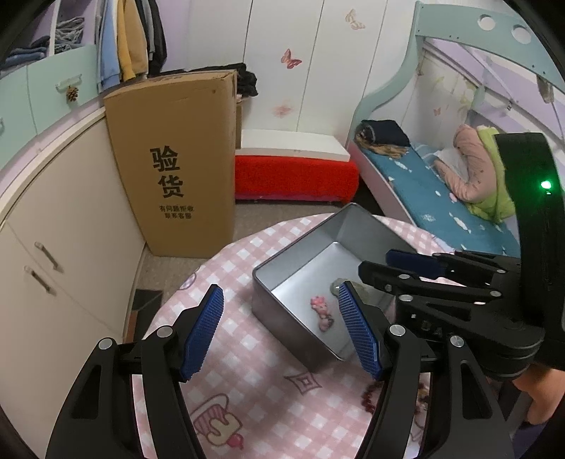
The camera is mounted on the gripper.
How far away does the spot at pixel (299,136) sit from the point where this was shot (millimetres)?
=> About 1301 millimetres.
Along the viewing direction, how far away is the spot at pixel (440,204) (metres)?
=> Roughly 0.952 metres from the viewpoint.
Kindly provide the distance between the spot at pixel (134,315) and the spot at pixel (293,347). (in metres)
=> The distance is about 0.971 metres.
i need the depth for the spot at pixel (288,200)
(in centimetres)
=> 143.1 centimetres or so.
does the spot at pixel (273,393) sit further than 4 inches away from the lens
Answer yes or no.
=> Yes.
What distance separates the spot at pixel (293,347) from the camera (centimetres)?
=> 16.9 centimetres.
